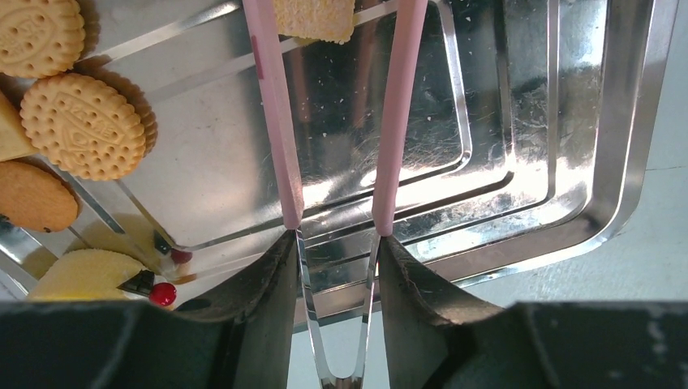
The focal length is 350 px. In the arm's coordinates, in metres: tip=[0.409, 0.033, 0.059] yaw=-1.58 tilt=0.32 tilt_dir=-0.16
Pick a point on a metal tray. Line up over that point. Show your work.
Metal tray: at (540, 72)
Where the gripper would land: (337, 181)
Gap right in the picture: about 0.096 m
Gap up in the picture: about 0.058 m
Picture right, in the arm's axes = (cos(yaw), sin(yaw)) = (cos(-1.58), sin(-1.58)) = (-0.009, -1.000)
Picture up, in the arm's axes = (-sin(yaw), cos(yaw)) = (1.000, -0.009)
Move = gap right * picture right + gap up * picture up = 0.096 * (-0.009, -1.000) + 0.058 * (1.000, -0.009) = (0.057, -0.097) m
New position = tip + move = (0.409, 0.033) + (0.057, -0.097) = (0.466, -0.064) m
Length of the move = sqrt(0.057^2 + (-0.097)^2) = 0.113 m
Already lined up (within 0.02 m)? 0.113 >= 0.02, so no
